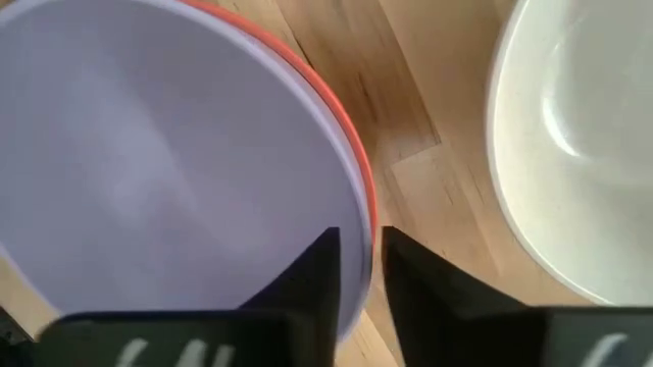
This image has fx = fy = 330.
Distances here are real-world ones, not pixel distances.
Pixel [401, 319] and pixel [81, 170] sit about 14.8cm from each other.
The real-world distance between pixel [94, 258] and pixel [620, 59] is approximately 25.7cm.
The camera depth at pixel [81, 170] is 14.5cm.
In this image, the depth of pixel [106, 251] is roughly 15.7cm.
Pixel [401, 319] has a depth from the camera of 8.4cm.
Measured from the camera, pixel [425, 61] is 16.2cm away.
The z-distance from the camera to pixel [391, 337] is 23.1cm.
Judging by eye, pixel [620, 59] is 14.6cm from the camera.
